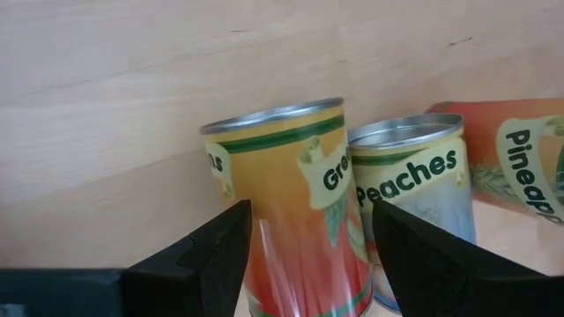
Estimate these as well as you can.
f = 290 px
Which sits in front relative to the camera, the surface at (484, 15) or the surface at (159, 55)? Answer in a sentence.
The surface at (159, 55) is closest.
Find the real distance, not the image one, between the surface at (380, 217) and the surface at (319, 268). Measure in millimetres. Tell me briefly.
~33 mm
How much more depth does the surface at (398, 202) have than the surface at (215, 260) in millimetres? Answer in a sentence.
Depth difference is 63 mm.
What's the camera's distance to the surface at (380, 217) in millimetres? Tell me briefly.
Maybe 98 mm.
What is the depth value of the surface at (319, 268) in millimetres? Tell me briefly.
113 mm, roughly.
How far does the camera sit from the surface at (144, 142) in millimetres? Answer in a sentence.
It's 143 mm away.
